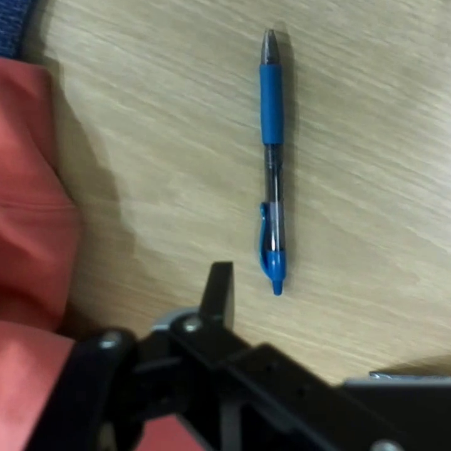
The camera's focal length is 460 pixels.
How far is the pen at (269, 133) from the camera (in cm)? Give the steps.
Real size ≈ 14.0 cm
Edge pixels: (268, 29), (273, 292)
Size in the image = √((273 − 268)² + (292 − 29)²) = 263 px
Depth = focal length × real size ÷ size in the image = 460 × 14.0 ÷ 263 = 24.5 cm
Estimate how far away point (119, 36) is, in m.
0.229
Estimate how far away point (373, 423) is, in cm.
7.5
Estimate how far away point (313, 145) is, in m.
0.243
